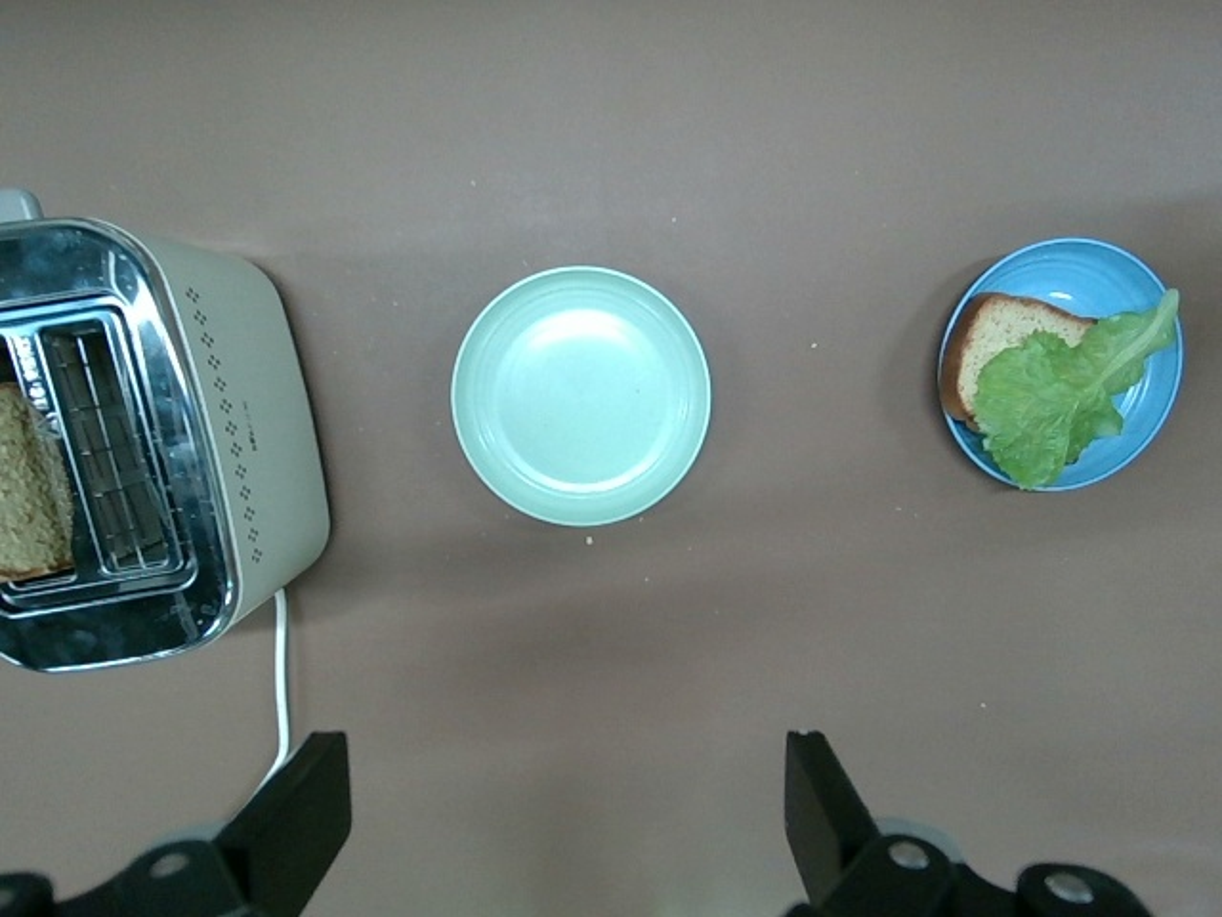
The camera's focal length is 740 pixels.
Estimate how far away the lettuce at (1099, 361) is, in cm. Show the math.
Physical size: about 17.0 cm
Edges: (985, 448), (1177, 303)
Size in the image = sqrt((1177 - 985)^2 + (448 - 303)^2) = 241 px
Depth = focal length * physical size / size in the image = 740 * 17.0 / 241 = 52.2 cm
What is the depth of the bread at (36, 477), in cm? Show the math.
Physical size: about 8.8 cm
Edges: (36, 415), (36, 575)
Size in the image = 575 - 415 = 160 px
Depth = focal length * physical size / size in the image = 740 * 8.8 / 160 = 40.7 cm
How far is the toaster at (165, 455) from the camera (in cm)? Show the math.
Physical size: about 23.9 cm
Edges: (165, 239), (165, 656)
Size in the image = 656 - 239 = 417 px
Depth = focal length * physical size / size in the image = 740 * 23.9 / 417 = 42.4 cm
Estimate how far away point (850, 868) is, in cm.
10.4
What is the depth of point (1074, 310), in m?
0.591
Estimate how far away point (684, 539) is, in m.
0.612
